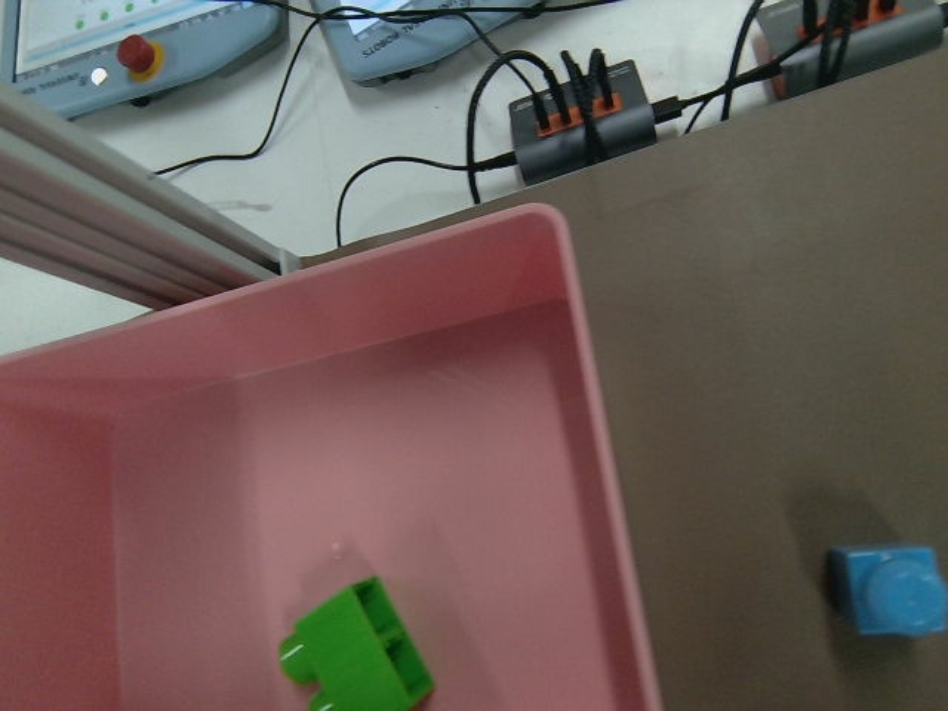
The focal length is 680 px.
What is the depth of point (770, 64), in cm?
43.5
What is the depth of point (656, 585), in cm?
32.7
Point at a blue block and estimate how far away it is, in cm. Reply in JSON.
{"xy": [890, 585], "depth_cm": 25.4}
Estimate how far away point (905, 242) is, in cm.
32.5
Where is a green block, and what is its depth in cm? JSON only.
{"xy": [353, 648], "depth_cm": 33.0}
